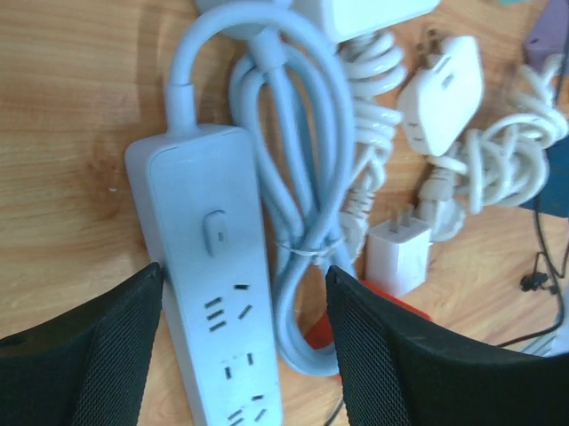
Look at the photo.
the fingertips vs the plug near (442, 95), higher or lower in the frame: lower
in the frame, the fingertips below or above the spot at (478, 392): above
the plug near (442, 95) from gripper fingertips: 17 centimeters
